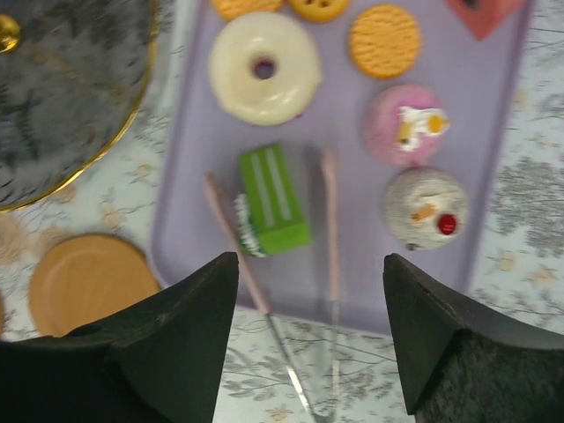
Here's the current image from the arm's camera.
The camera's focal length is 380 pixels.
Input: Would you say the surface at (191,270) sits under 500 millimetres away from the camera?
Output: yes
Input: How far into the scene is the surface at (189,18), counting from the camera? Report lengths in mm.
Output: around 266 millimetres
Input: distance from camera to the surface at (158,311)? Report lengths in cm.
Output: around 9.0 centimetres
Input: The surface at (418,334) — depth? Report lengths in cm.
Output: around 9.7 centimetres
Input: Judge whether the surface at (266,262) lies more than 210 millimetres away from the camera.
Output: yes
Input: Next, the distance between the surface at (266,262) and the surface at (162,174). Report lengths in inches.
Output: around 3.7 inches
